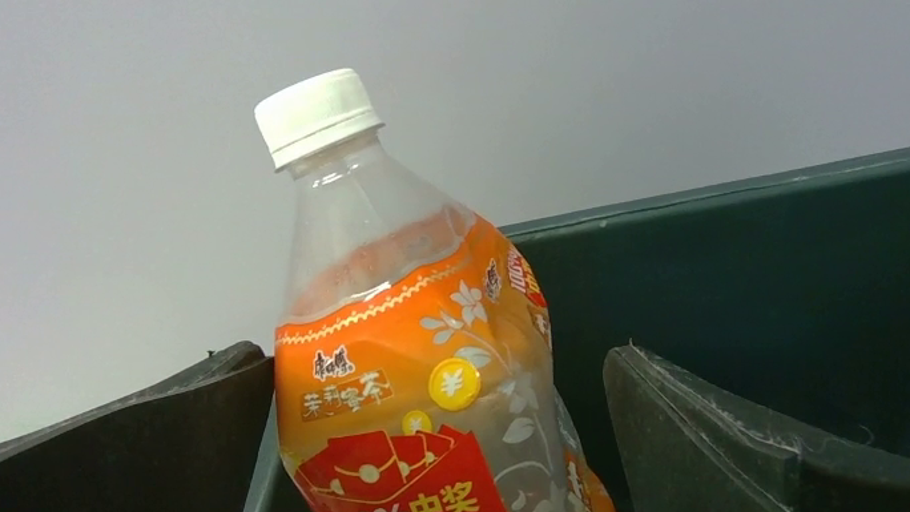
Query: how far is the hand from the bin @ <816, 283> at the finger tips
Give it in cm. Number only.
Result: 15
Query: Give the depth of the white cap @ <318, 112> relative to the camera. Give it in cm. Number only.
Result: 12
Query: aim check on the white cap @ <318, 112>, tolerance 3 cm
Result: no
